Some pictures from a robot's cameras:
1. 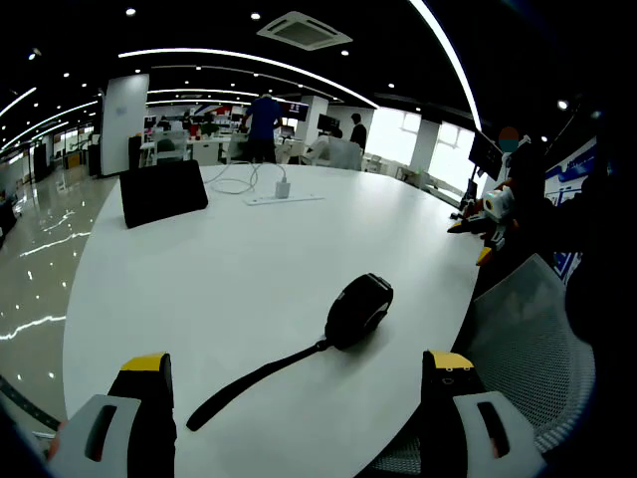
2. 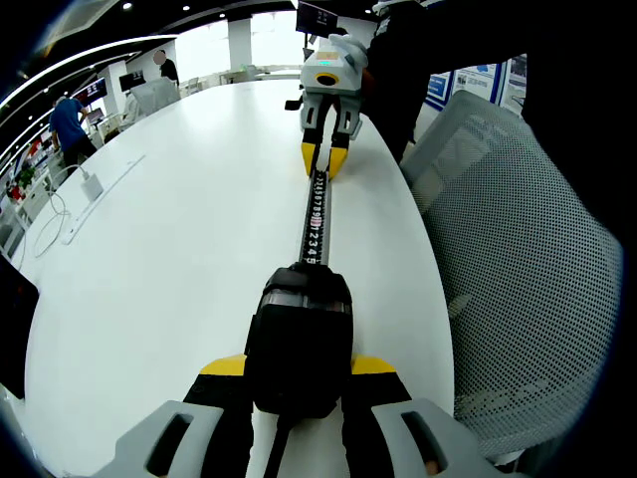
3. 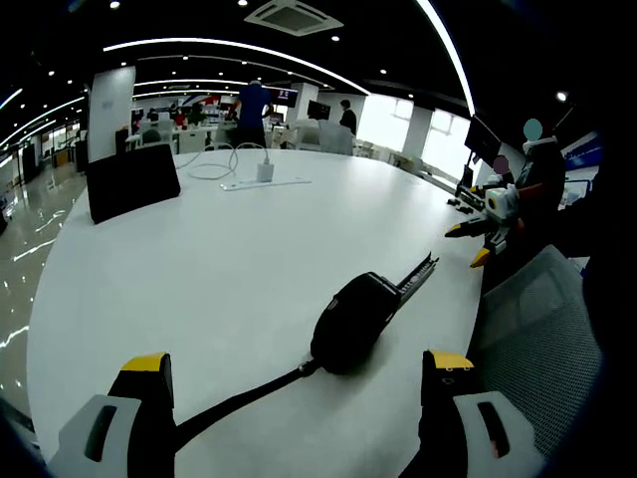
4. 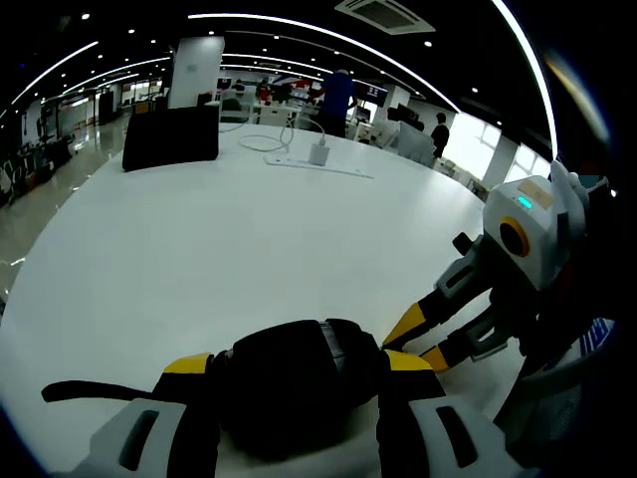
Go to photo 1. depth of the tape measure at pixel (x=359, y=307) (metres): 0.2
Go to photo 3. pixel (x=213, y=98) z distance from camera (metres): 4.9
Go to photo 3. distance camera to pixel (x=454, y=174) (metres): 4.1
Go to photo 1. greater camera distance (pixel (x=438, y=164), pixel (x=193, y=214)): pixel (x=438, y=164)
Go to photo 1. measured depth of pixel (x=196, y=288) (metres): 0.3
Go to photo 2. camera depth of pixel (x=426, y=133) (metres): 0.3
